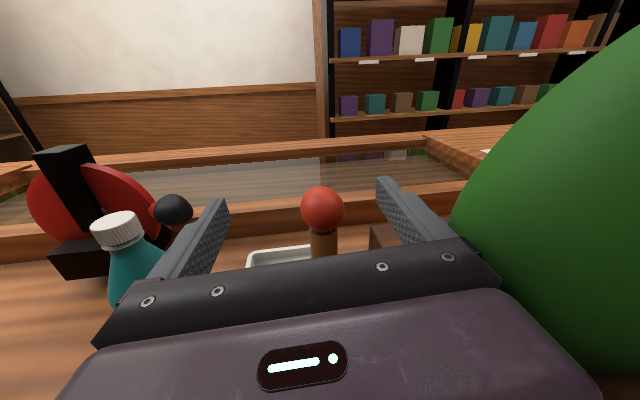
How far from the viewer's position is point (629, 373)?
0.286 feet

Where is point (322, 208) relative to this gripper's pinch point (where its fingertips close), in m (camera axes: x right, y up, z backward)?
(0.014, -0.006, 0.013)

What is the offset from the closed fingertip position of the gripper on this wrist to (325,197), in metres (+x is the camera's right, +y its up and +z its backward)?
(0.016, 0.001, 0.011)

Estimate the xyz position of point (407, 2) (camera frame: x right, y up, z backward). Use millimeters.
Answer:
(861, 1942, -2249)

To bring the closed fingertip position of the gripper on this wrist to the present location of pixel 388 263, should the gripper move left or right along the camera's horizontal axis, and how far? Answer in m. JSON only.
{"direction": "right", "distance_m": 0.034}

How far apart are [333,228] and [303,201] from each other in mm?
29

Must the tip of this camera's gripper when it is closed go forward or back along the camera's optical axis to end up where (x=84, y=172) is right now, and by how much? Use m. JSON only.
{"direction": "forward", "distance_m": 0.195}

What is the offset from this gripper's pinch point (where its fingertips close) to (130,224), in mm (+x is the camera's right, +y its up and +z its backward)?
(-164, -23, -49)

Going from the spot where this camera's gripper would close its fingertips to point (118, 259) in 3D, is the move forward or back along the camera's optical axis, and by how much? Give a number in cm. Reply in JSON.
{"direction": "forward", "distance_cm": 5.4}

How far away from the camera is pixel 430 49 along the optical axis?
6.920 ft

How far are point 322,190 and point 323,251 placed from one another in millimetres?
47

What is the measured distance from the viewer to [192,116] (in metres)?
3.185

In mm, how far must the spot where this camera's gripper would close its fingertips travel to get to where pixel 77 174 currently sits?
409

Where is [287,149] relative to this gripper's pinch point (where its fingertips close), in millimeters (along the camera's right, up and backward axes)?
(-119, 204, -761)

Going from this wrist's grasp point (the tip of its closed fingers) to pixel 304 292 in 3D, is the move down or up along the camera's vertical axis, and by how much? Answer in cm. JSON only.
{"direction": "down", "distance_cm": 2.7}

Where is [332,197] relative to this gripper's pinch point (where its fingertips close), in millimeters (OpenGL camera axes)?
(21, 1, 9)

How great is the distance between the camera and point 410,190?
0.565 m

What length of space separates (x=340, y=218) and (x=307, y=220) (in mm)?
23

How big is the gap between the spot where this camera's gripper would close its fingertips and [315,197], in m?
0.014

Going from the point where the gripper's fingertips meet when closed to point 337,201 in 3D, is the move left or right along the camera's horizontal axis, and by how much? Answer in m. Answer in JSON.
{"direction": "right", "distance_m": 0.024}
